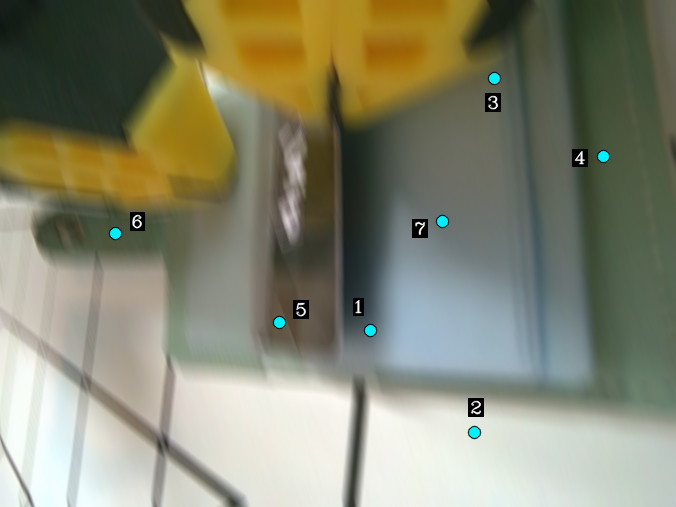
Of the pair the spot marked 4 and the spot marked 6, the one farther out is the spot marked 6.
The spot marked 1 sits 98 millimetres from the camera.
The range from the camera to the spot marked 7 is 87 millimetres.
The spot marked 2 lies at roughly 83 millimetres from the camera.
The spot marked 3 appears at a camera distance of 84 millimetres.
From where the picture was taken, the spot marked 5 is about 107 millimetres away.
